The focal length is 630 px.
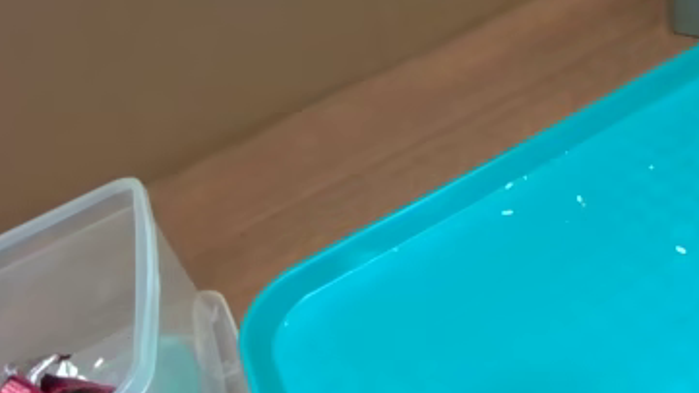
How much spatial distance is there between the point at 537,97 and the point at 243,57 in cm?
27.4

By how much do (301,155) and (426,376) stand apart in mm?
287

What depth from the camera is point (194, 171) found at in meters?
0.606

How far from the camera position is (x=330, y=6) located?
0.596m

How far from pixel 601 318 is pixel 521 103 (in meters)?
0.235

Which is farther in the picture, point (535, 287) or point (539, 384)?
point (535, 287)

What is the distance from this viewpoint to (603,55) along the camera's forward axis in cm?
49.4

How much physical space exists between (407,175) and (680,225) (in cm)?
20.0

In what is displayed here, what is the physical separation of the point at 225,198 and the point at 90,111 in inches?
6.07

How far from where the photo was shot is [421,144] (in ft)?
1.605

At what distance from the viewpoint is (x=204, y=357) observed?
0.325 metres

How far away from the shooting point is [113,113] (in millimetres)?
593

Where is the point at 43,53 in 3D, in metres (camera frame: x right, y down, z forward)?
(-0.251, -0.118, 0.559)

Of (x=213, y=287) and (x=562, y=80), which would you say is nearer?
(x=213, y=287)

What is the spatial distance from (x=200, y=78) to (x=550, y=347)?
1.395 feet

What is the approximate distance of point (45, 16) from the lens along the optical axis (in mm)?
546

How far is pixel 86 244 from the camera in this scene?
36.5 cm

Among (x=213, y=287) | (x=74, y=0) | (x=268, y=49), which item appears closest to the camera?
(x=213, y=287)

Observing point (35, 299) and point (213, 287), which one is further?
point (213, 287)

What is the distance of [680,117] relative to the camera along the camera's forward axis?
0.385 meters

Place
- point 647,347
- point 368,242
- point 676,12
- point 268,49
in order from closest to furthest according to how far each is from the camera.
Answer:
point 647,347, point 368,242, point 676,12, point 268,49

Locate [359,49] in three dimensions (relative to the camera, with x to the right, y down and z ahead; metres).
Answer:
(0.011, -0.143, 0.620)

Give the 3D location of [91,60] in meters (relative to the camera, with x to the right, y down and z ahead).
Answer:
(-0.217, -0.115, 0.570)
